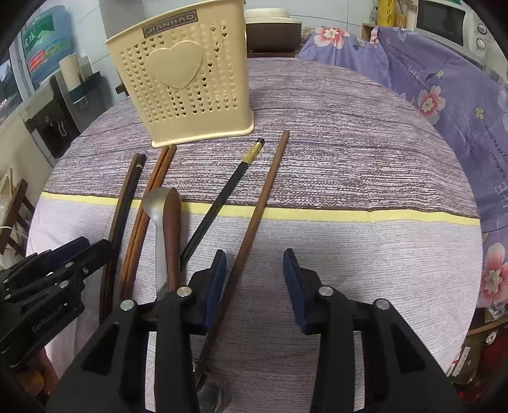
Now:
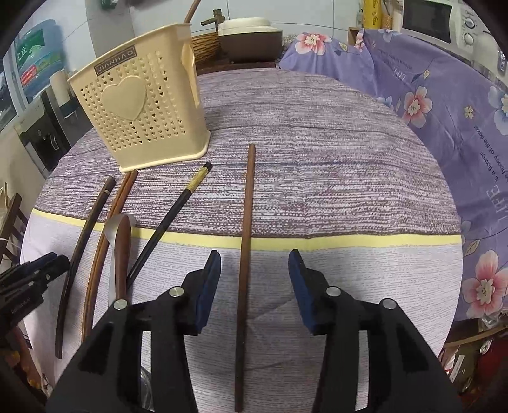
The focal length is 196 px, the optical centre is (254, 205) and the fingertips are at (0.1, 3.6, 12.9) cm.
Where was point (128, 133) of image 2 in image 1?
[171, 103]
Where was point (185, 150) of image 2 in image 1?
[233, 125]
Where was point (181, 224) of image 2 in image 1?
[242, 197]
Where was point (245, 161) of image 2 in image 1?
[297, 140]
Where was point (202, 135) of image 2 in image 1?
[250, 112]
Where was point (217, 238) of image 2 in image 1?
[286, 210]
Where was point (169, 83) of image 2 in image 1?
[229, 53]
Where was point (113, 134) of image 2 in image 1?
[152, 104]
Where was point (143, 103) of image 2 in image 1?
[196, 71]
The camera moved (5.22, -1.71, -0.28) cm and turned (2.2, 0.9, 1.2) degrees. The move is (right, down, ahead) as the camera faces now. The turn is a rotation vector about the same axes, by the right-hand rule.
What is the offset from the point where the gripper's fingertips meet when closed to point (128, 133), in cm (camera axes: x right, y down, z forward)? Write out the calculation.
In image 1: (171, 103)
Lens distortion: too large to triangulate
Depth by eye ≈ 18.2 cm
Right of the camera ≈ -14.7 cm
Down from the camera ≈ -8.3 cm
From the fingertips = (right, down, depth) - fingertips = (-14.7, -8.3, 18.2) - (0.1, 3.6, 12.9) = (-14.8, -11.9, 5.3) cm
If I closed now, would that point be between the fingertips? no
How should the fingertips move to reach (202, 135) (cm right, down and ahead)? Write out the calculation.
In image 1: (250, 112)
Lens distortion: too large to triangulate
Depth by eye ≈ 21.6 cm
Right of the camera ≈ -6.2 cm
Down from the camera ≈ -8.3 cm
From the fingertips = (right, down, depth) - fingertips = (-6.2, -8.3, 21.6) - (0.1, 3.6, 12.9) = (-6.3, -11.9, 8.7) cm
If I closed now, would that point be between the fingertips? no
